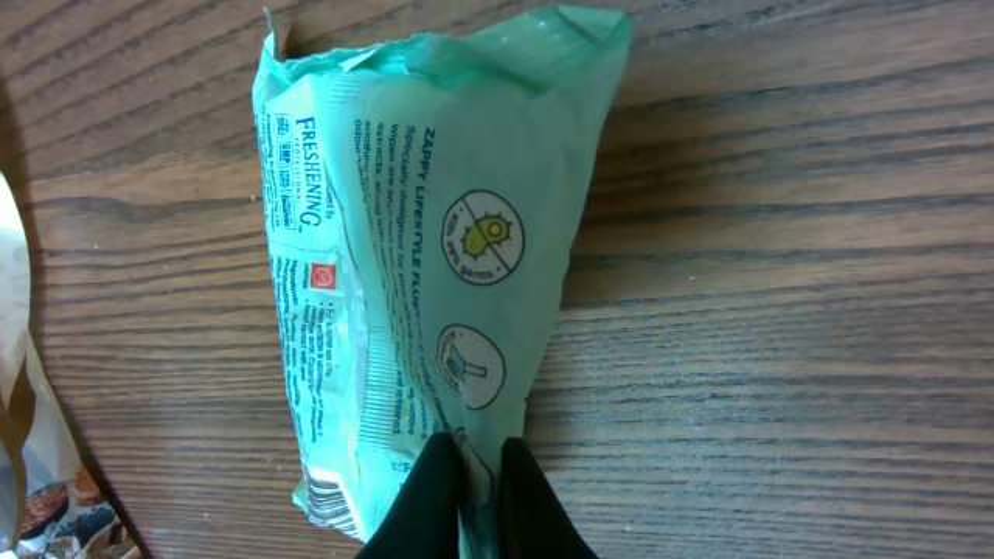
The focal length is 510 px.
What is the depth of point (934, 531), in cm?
11.5
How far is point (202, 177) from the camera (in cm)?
12.9
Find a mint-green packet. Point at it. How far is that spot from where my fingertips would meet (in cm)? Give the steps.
Where the fingertips would meet: at (491, 462), depth ≈ 9.5 cm
Mint-green packet: at (429, 131), depth ≈ 7.9 cm
Ahead = object depth − fingertip depth = 7.9 − 9.5 = -1.6 cm
Right of the fingertips ≈ -1.0 cm
Down from the fingertips ≈ -5.8 cm
Total distance = √(ahead² + right² + down²) = √((-1.6)² + (-1.0)² + (-5.8)²) = 6.1 cm
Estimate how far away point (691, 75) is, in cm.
9.6
